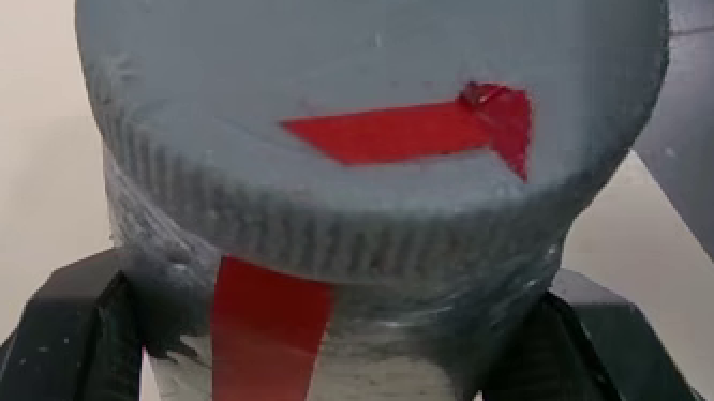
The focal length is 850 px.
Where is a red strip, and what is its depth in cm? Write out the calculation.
Pixel: (489, 116)
Edges: (321, 115), (530, 133)
Size in the image = sqrt((530 - 321)^2 + (133 - 115)^2) = 210 px
Real size ≈ 1.5 cm
Distance from the camera = focal length * real size / size in the image = 850 * 1.5 / 210 = 6.1 cm
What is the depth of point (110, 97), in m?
0.062
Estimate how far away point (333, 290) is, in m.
0.063
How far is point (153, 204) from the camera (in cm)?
6.5
